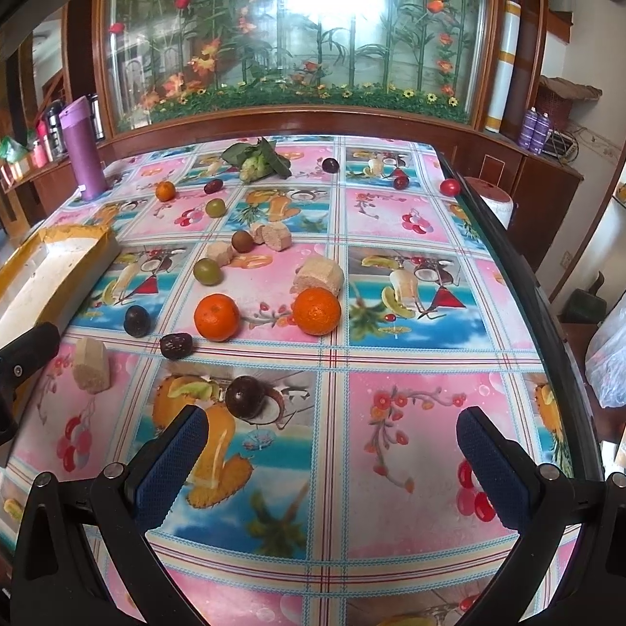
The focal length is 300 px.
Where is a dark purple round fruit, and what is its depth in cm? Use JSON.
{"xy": [176, 346], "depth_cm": 19.4}
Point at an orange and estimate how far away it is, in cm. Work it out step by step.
Location: (315, 307)
Edges: (296, 297), (336, 325)
Apparent size = √((336 − 296)² + (325 − 297)²) = 49 px
Physical size ≈ 3.5 cm
Distance from the camera = focal length × physical size ÷ apparent size = 300 × 3.5 ÷ 49 = 21.4 cm
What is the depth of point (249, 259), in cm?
28.0
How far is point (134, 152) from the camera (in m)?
1.04
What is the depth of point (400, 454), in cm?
16.6
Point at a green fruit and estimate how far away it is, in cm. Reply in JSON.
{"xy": [208, 272], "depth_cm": 24.5}
